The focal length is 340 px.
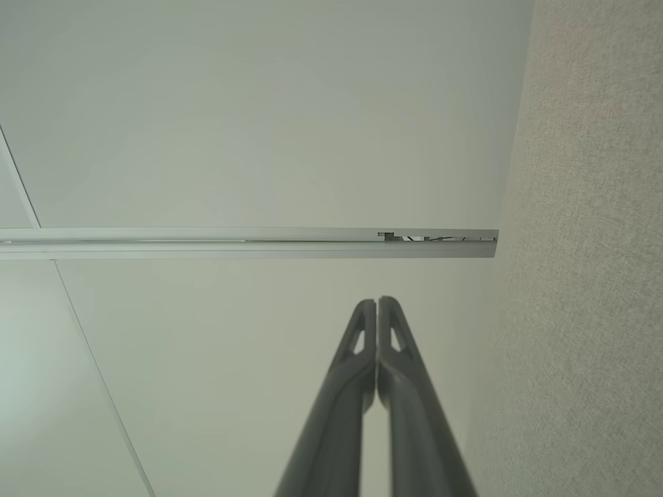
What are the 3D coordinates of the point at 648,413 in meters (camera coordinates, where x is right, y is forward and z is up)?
(0.154, 0.140, -0.080)

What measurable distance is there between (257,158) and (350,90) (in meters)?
0.223

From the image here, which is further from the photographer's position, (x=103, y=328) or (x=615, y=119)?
(x=103, y=328)

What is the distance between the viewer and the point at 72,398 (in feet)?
3.281

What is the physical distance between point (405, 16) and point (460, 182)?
30.2 cm

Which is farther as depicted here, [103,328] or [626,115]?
[103,328]

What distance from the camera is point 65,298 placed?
88.6cm

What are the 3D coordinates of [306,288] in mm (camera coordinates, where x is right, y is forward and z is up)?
(-57, 792, -94)

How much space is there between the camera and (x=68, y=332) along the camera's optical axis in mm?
918

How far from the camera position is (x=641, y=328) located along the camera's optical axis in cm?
15.0

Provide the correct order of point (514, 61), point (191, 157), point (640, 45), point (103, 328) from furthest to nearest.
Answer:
point (103, 328), point (191, 157), point (514, 61), point (640, 45)

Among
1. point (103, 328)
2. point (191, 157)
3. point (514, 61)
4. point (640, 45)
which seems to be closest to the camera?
point (640, 45)

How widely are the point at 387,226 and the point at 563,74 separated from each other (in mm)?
477

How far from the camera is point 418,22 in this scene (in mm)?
594

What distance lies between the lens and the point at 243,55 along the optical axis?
0.660m

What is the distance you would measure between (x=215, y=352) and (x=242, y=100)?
1.943 feet

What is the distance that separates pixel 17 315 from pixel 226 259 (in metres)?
0.590

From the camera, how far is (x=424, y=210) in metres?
0.694

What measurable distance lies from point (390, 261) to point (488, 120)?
1.100 feet

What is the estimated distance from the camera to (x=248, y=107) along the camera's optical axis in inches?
27.08

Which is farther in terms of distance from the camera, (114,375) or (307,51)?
(114,375)

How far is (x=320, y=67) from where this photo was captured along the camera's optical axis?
0.644 metres

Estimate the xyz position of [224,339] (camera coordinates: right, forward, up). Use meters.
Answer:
(-0.266, 0.869, -0.230)
